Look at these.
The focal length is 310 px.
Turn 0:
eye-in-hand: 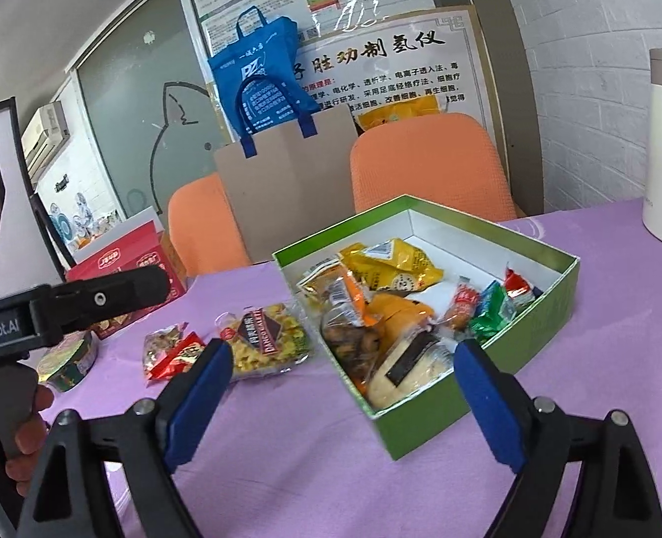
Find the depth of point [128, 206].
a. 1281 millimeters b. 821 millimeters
a
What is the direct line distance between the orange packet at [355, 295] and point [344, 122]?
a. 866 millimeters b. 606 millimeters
b
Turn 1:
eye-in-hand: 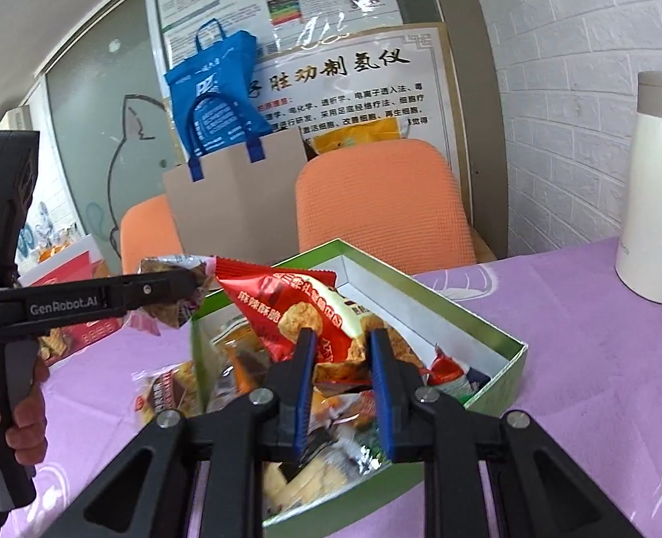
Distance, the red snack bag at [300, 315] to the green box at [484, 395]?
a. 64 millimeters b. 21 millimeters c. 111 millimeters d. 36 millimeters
c
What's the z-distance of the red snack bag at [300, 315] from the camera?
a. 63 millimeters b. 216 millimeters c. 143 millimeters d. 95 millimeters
c
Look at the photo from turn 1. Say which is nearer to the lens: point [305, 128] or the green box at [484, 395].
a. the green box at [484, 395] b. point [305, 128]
a
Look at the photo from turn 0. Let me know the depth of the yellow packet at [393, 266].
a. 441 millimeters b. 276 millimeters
b
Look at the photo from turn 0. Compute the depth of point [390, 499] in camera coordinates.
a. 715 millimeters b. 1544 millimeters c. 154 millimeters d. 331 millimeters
c
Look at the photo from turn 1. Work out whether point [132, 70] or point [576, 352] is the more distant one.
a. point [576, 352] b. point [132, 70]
b
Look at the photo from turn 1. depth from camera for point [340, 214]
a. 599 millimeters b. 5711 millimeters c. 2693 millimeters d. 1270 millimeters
a
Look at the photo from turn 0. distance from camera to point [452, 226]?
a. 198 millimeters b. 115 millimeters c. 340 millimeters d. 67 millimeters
c
